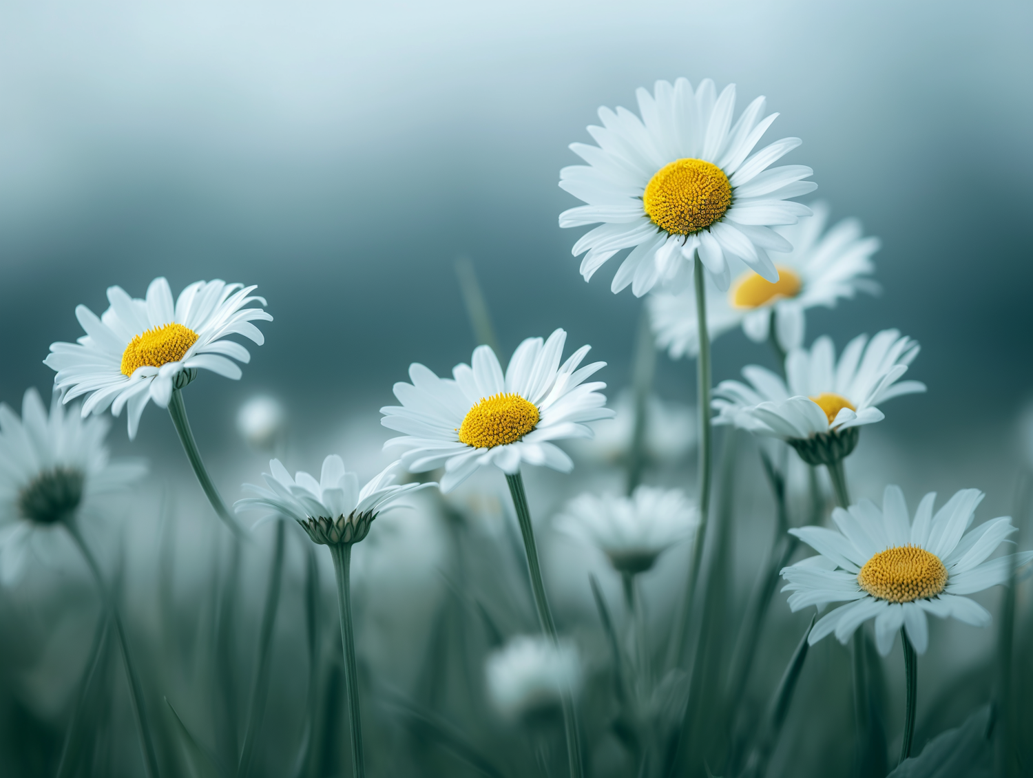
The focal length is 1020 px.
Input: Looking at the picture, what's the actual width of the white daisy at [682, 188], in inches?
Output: 2.0
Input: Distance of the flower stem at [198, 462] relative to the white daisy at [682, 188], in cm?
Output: 10.7
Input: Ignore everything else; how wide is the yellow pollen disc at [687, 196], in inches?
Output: 0.7
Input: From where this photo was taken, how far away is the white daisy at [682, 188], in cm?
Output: 20.3
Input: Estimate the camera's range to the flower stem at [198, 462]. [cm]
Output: 19.1
